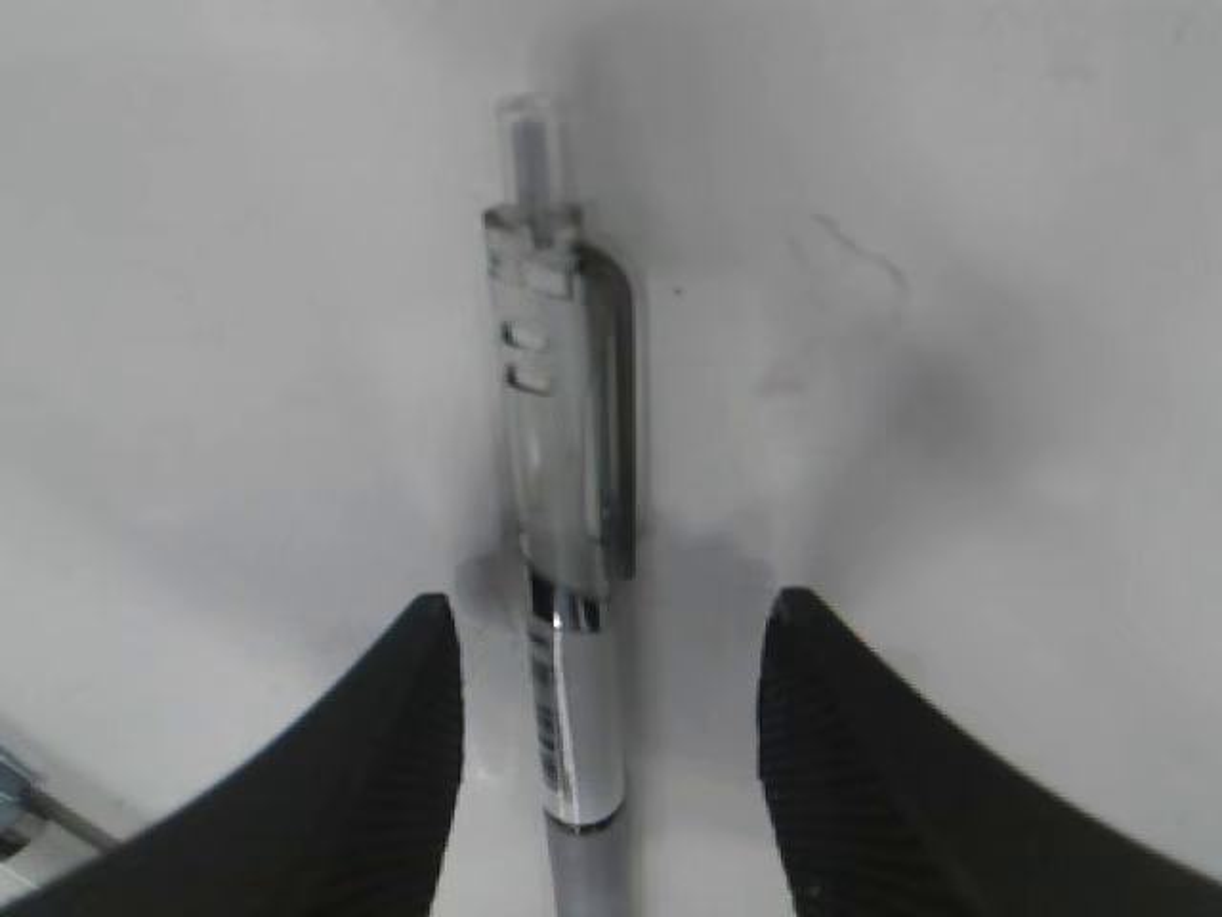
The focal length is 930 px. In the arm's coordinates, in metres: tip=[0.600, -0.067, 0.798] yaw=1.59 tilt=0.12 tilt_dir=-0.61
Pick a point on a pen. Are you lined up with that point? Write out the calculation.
Pen: pixel (571, 574)
Spot straight below the gripper: (605, 619)
Offset right in the picture ≈ -0.004 m
Offset up in the picture ≈ 0.009 m
Picture right, in the arm's axes = (cos(yaw), sin(yaw)) = (cos(1.59), sin(1.59)) = (-0.019, 1.000)
Picture up, in the arm's axes = (-sin(yaw), cos(yaw)) = (-1.000, -0.019)
Move = offset right × picture right + offset up × picture up = -0.004 × (-0.019, 1.000) + 0.009 × (-1.000, -0.019) = (-0.009, -0.004) m
Target = tip + move = (0.600, -0.067) + (-0.009, -0.004) = (0.591, -0.071) m
Length of the move = √((-0.009)² + (-0.004)²) = 0.010 m
Lined up (within 0.02 m)? 0.010 < 0.02, so yes
